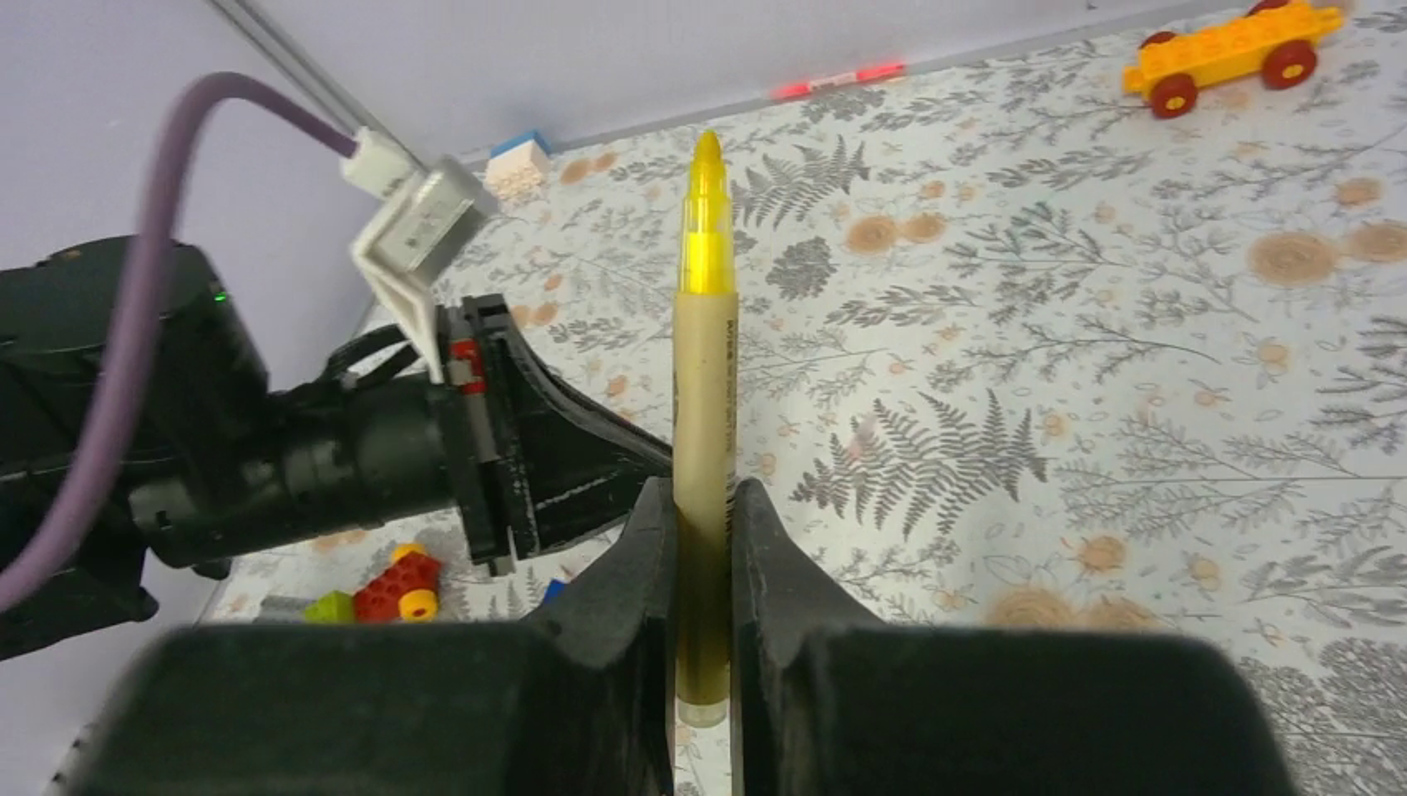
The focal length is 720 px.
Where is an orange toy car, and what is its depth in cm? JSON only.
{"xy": [1263, 42], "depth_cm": 45.6}
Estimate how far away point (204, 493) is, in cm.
24.2
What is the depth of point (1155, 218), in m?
0.46
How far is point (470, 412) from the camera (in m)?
0.26
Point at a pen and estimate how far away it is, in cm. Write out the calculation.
Pixel: (705, 299)
Endpoints: (674, 428), (735, 428)
Span in the image = 735 - 674 = 61 px
Actual span ≈ 1.0 cm
Distance = focal length × actual span / span in the image = 720 × 1.0 / 61 = 11.8 cm
